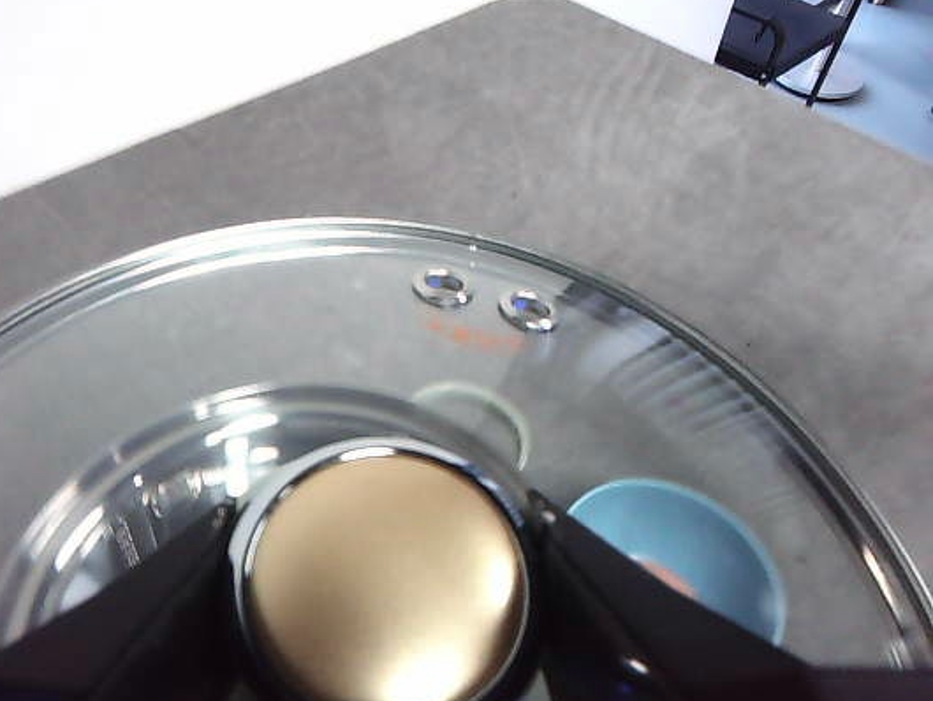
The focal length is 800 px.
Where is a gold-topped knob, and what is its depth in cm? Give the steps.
Position in the image: (388, 578)
Opposite edges: (249, 590), (525, 590)
Size in the image = 525 - 249 = 276 px
Real size ≈ 3.5 cm
Depth = focal length * real size / size in the image = 800 * 3.5 / 276 = 10.1 cm
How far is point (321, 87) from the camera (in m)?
0.851
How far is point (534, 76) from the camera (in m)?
0.881
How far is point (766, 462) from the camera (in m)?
0.177
